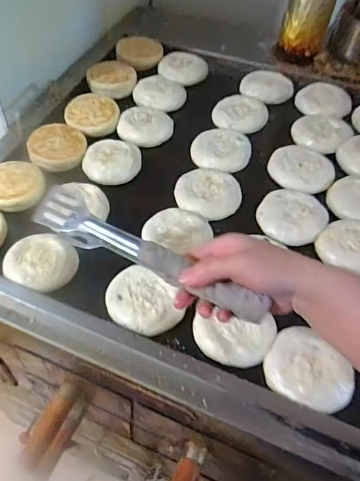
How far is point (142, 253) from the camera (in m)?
0.404
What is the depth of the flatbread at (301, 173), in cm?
68.9
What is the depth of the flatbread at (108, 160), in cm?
70.2
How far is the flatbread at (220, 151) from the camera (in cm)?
71.9
